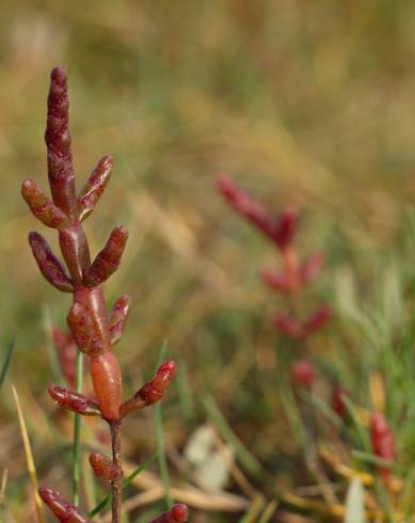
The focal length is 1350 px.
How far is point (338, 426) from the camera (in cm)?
16.2
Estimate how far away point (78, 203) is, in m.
0.120
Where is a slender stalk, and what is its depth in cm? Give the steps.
Location: (77, 433)
Opposite edges: (75, 504), (79, 350)
Apparent size = √((79 − 75)² + (504 − 350)²) = 154 px
True size ≈ 1.6 cm
Distance from the camera = focal length × true size / apparent size = 1350 × 1.6 / 154 = 14.0 cm
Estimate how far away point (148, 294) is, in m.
0.228
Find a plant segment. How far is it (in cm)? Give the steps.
Location: (284, 274)
Opposite edges: (224, 176), (312, 381)
Apparent size = √((312 − 224)² + (381 − 176)²) = 223 px
True size ≈ 2.8 cm
Distance from the camera = focal length × true size / apparent size = 1350 × 2.8 / 223 = 17.0 cm
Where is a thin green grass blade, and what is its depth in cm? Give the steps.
Location: (160, 440)
Opposite edges: (162, 344), (169, 508)
Apparent size = √((169 − 162)² + (508 − 344)²) = 164 px
True size ≈ 1.8 cm
Distance from the camera = focal length × true size / apparent size = 1350 × 1.8 / 164 = 14.8 cm
